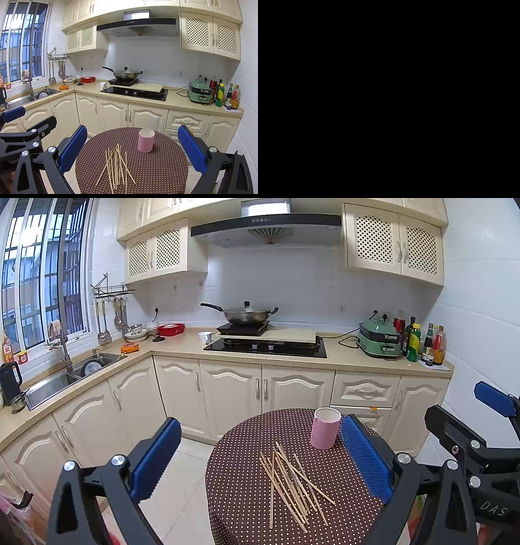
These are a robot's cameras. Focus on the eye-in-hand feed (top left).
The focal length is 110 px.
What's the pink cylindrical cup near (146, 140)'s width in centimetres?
7.6
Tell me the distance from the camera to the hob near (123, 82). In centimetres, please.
124.6
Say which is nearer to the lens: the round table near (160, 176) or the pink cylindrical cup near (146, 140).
round table
